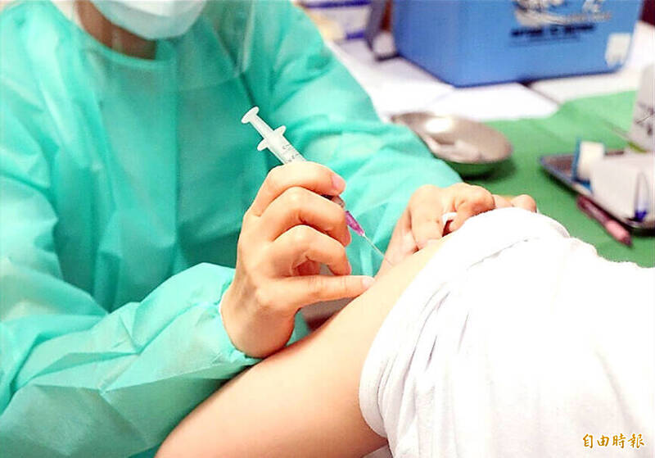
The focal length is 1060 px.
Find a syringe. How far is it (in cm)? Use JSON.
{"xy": [295, 156], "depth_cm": 62.8}
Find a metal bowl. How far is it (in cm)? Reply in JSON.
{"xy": [458, 141], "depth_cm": 97.5}
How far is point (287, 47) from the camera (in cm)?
86.4
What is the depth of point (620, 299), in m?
0.510
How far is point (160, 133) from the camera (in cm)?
79.1
